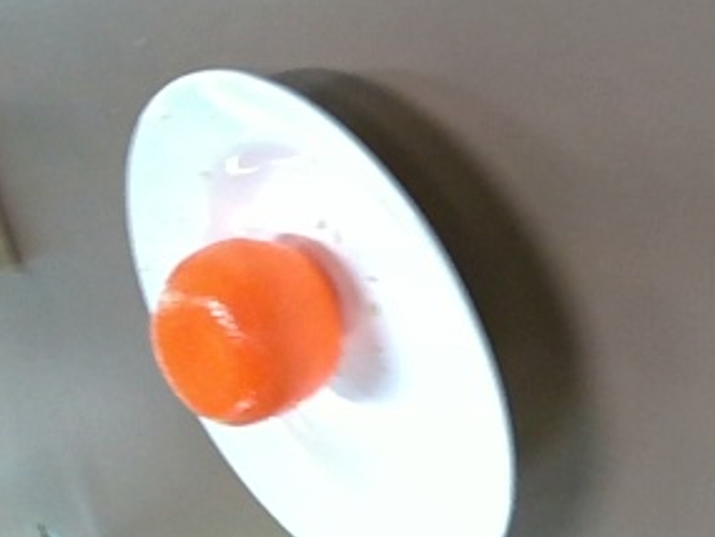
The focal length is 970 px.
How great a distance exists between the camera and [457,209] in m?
0.324

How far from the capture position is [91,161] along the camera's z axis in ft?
1.737

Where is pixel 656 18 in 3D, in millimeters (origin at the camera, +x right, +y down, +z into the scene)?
(75, -63, 236)

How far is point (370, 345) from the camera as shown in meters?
0.381

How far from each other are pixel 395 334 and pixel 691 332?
12.7 cm

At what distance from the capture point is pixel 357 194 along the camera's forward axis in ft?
1.113

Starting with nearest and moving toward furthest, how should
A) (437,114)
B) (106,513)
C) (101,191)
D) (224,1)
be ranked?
(437,114), (224,1), (101,191), (106,513)

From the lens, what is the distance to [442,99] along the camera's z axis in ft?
1.010

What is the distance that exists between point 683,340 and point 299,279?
0.500 feet

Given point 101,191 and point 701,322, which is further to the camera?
point 101,191

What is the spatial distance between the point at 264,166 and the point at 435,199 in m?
0.076

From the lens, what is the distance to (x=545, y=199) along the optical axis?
0.291 meters

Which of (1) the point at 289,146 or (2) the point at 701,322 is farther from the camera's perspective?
(1) the point at 289,146

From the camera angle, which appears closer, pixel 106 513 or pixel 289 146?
pixel 289 146

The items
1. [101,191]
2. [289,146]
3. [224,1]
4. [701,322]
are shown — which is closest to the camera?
[701,322]

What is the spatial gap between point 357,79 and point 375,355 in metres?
0.109

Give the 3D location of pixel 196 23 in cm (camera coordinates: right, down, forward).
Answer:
(-6.3, -9.9, 40.1)

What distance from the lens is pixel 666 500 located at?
11.85 inches

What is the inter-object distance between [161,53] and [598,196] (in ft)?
0.753

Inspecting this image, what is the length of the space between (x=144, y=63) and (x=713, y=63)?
286 mm

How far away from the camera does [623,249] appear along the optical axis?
27.4cm

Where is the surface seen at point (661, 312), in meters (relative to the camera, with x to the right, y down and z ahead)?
(0.088, 0.013, 0.272)

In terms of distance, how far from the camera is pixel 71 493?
80.3 centimetres
